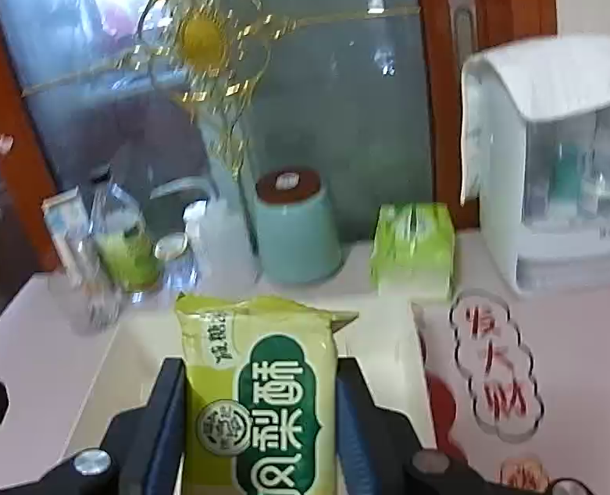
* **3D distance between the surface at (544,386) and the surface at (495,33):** 44.0 cm
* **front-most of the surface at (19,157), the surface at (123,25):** the surface at (123,25)
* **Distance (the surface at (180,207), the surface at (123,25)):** 29.1 cm
